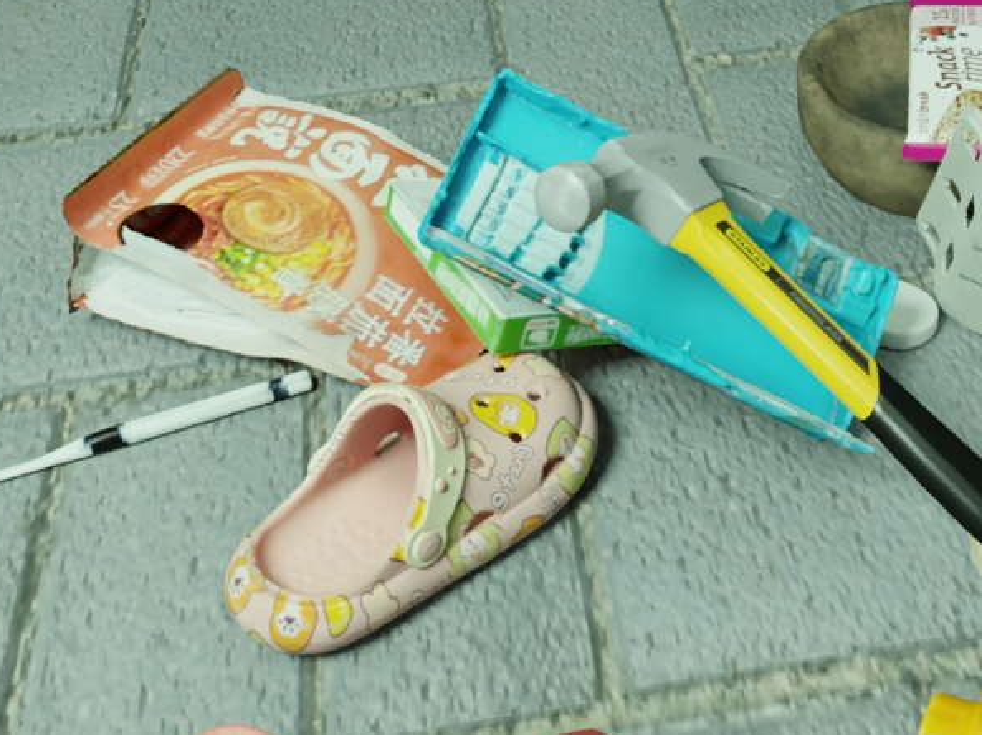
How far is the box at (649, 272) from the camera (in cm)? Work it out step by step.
Edge pixels: (461, 140), (878, 348)
Real size across the line of sight: about 21.8 cm
Apparent size = sqrt((878 - 461)^2 + (348 - 140)^2) = 466 px
Focal length: about 1520 px
Distance from the camera = focal length * real size / apparent size = 1520 * 21.8 / 466 = 71.1 cm
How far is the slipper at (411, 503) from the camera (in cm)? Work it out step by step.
Edge pixels: (227, 609), (574, 378)
Real size across the line of sight: about 18.9 cm
Apparent size = sqrt((574 - 227)^2 + (609 - 378)^2) = 417 px
Distance from the camera = focal length * real size / apparent size = 1520 * 18.9 / 417 = 68.9 cm
